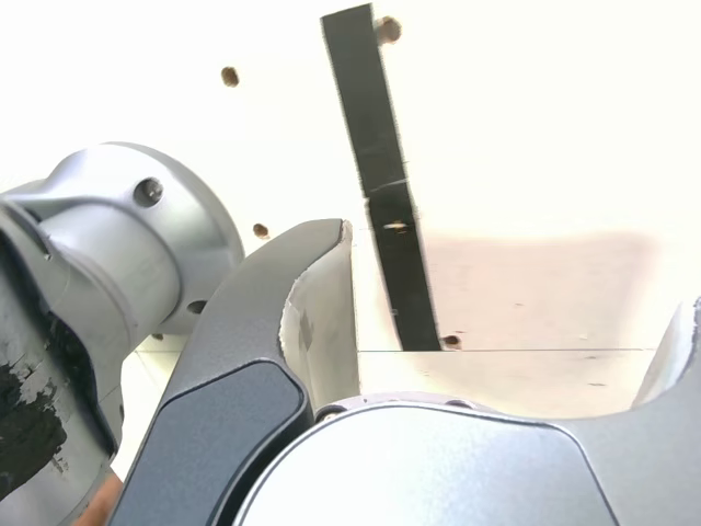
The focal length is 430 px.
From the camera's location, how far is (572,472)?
51mm

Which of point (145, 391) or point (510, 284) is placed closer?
point (510, 284)

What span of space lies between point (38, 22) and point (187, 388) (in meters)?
0.19

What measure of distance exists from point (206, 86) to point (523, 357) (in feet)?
0.60

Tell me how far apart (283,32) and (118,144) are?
0.09 meters

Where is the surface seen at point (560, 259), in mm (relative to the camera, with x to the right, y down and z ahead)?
(85, -2, 169)

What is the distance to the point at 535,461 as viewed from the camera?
0.171ft

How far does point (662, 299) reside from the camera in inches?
6.56

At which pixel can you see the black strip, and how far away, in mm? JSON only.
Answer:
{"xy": [383, 186], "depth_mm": 172}

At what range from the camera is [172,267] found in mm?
192

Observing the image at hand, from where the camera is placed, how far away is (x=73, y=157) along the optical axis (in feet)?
0.63

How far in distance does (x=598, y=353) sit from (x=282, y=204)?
154mm

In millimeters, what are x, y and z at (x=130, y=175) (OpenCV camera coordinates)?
(-94, -38, 184)

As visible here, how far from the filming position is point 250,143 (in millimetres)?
178

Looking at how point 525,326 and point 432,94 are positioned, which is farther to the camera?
point 525,326

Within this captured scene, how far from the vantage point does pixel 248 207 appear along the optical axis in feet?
0.64

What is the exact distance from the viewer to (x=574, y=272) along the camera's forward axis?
0.17 meters

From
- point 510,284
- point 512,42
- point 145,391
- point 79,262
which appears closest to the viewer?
point 512,42
